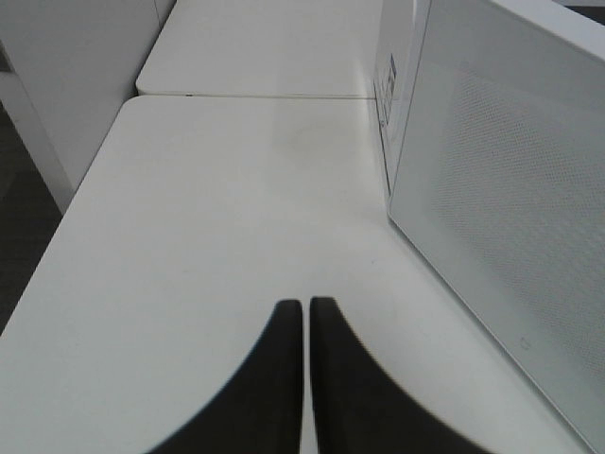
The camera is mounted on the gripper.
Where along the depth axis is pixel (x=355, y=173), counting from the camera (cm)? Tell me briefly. Along the camera's viewing axis, pixel (x=355, y=173) is 55.4 cm out.
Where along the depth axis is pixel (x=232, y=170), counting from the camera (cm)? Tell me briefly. Along the camera's viewing axis, pixel (x=232, y=170) is 56.0 cm out.
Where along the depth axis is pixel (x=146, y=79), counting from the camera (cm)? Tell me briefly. Along the camera's viewing axis, pixel (x=146, y=79) is 70.3 cm out.
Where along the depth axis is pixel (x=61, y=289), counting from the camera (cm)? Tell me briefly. Along the camera's viewing axis, pixel (x=61, y=289) is 44.3 cm out.
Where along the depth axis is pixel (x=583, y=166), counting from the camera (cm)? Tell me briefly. Along the camera's viewing axis, pixel (x=583, y=166) is 26.7 cm out.
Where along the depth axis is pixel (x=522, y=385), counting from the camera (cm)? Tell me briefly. Along the camera's viewing axis, pixel (x=522, y=385) is 37.4 cm out.
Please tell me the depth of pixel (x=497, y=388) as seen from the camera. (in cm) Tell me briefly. The image puts pixel (x=497, y=388) at a depth of 37.3 cm.
